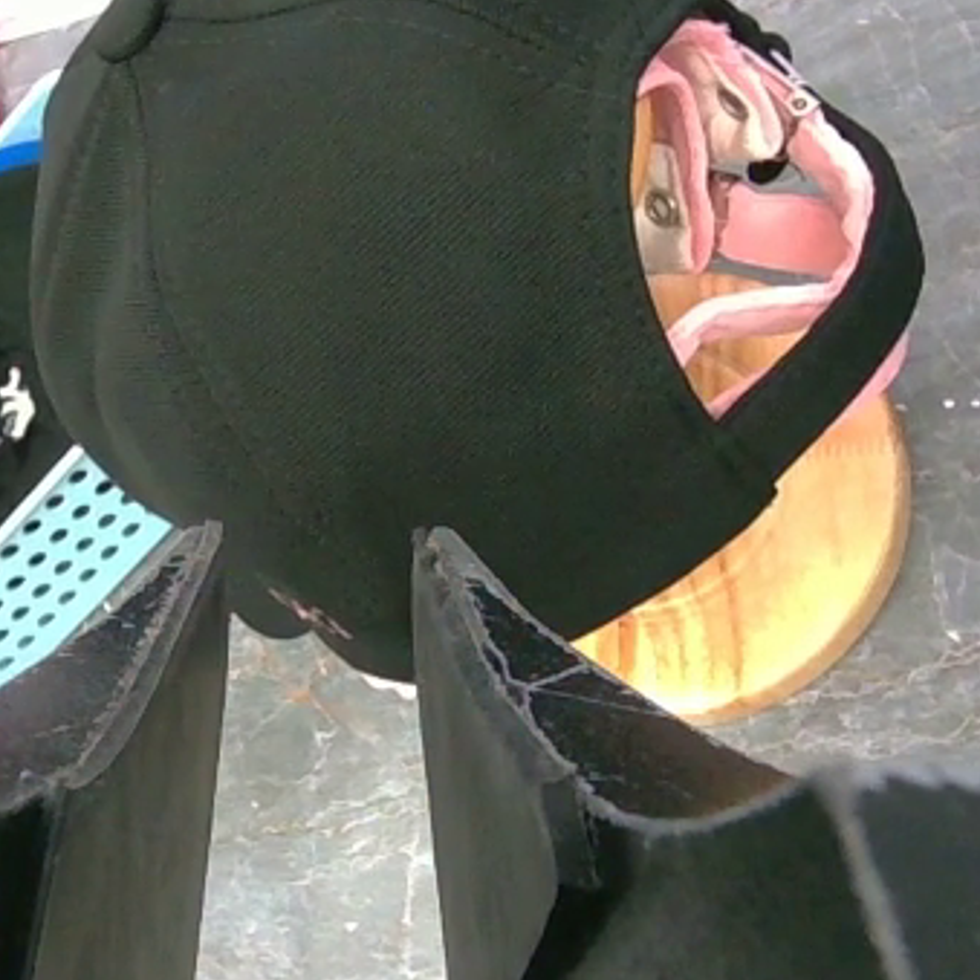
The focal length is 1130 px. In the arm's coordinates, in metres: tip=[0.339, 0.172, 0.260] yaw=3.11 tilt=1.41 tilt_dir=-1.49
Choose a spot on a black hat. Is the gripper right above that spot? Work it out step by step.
Black hat: pixel (342, 313)
Where the gripper would land: (794, 819)
Error right in the image ≈ -0.007 m
Error up in the image ≈ 0.051 m
Image right, in the arm's axes = (cos(yaw), sin(yaw)) = (cos(3.11), sin(3.11)) = (-1.000, 0.032)
Image up, in the arm's axes = (-sin(yaw), cos(yaw)) = (-0.032, -1.000)
Move = error right * image right + error up * image up = -0.007 * (-1.000, 0.032) + 0.051 * (-0.032, -1.000) = (0.005, -0.051) m
Goal = tip + move = (0.339, 0.172) + (0.005, -0.051) = (0.344, 0.121) m
Length of the move = sqrt(0.005^2 + (-0.051)^2) = 0.051 m
Lined up (within 0.02 m)? 0.051 >= 0.02, so no
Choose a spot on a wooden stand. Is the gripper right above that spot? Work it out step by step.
Wooden stand: pixel (773, 611)
Where the gripper would land: (794, 819)
Error right in the image ≈ 0.010 m
Error up in the image ≈ 0.055 m
Image right, in the arm's axes = (cos(yaw), sin(yaw)) = (cos(3.11), sin(3.11)) = (-1.000, 0.032)
Image up, in the arm's axes = (-sin(yaw), cos(yaw)) = (-0.032, -1.000)
Move = error right * image right + error up * image up = 0.010 * (-1.000, 0.032) + 0.055 * (-0.032, -1.000) = (-0.012, -0.055) m
Goal = tip + move = (0.339, 0.172) + (-0.012, -0.055) = (0.327, 0.117) m
Length of the move = sqrt((-0.012)^2 + (-0.055)^2) = 0.056 m
Lined up (within 0.02 m)? 0.056 >= 0.02, so no
